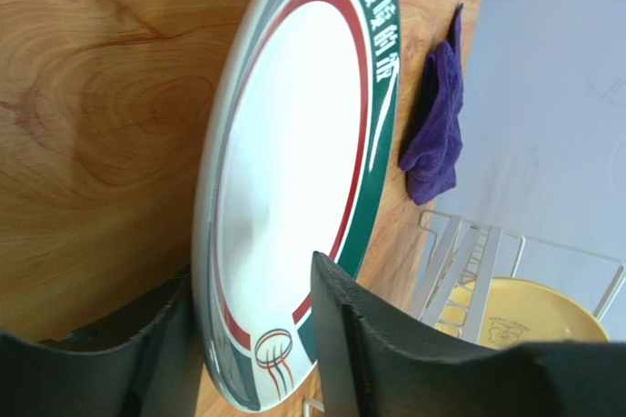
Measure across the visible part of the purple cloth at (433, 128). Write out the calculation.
Real size ≈ 20.1 cm
Opposite edges: (422, 204), (450, 26)
Size in pixels = √((450 − 422)² + (204 − 26)²) = 180 px
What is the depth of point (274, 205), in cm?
16.3
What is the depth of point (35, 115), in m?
0.09
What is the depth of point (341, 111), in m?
0.19
